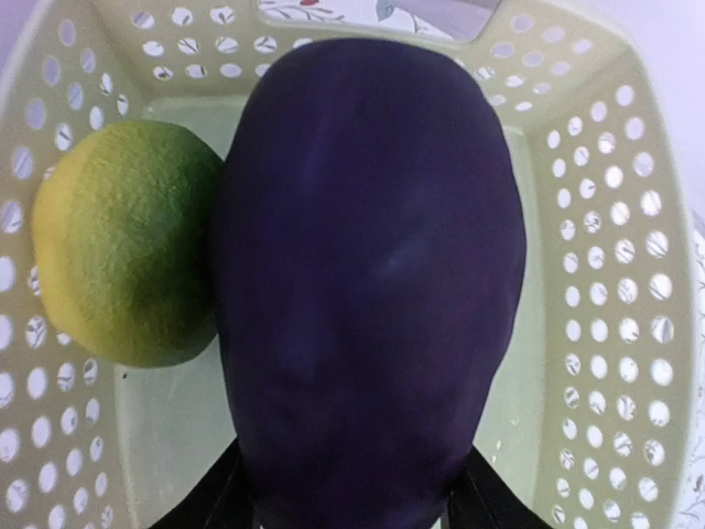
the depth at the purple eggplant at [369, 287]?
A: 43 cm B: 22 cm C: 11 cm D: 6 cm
D
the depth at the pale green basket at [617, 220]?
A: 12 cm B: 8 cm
A
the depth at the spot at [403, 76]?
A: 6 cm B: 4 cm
A
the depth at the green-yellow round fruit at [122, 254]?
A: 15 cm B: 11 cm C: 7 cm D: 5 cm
C
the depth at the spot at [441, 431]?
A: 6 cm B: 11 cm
A
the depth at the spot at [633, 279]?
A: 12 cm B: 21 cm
A
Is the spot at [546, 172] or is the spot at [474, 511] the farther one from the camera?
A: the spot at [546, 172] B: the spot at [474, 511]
A
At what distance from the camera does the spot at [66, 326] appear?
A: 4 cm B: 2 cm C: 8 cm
C
